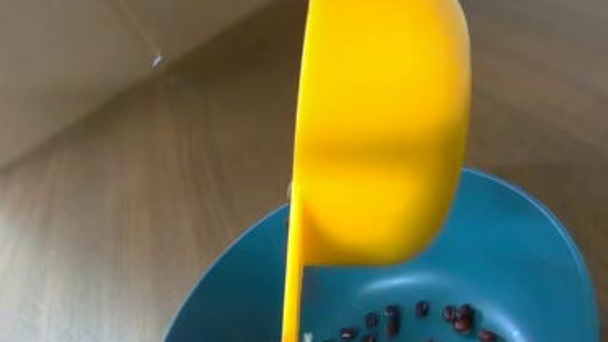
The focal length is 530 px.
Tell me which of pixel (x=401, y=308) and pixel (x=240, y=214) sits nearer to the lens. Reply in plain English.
Comparing pixel (x=401, y=308) with pixel (x=240, y=214), the nearer to the camera is pixel (x=401, y=308).
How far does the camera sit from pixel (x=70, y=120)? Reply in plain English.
The depth at pixel (x=70, y=120) is 0.92 m.
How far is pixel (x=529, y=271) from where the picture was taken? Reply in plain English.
In this image, the depth of pixel (x=529, y=271) is roughly 0.20 m.
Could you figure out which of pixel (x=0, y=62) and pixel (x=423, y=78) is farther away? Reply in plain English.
Of pixel (x=0, y=62) and pixel (x=423, y=78), the one farther from the camera is pixel (x=0, y=62).
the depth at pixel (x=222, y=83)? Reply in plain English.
Pixel (x=222, y=83) sits 0.73 m from the camera.
